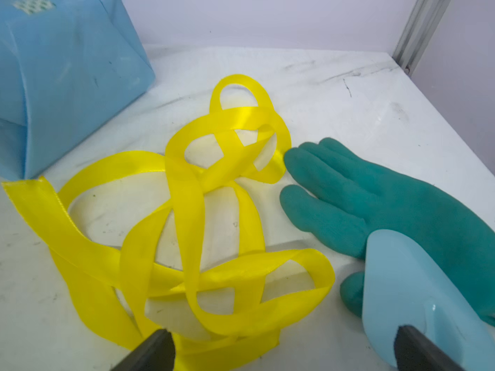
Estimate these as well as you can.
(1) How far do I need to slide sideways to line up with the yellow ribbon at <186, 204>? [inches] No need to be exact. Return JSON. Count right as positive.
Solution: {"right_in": -2}
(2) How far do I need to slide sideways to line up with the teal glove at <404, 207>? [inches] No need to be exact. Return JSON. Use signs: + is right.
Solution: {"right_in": 4}
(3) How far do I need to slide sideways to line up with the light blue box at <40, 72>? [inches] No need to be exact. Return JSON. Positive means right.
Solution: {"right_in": -6}
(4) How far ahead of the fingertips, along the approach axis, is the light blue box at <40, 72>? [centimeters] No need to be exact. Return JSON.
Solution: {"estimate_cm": 9}
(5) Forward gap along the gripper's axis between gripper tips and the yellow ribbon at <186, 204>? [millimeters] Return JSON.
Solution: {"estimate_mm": 64}
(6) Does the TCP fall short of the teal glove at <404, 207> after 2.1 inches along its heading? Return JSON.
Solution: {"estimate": true}
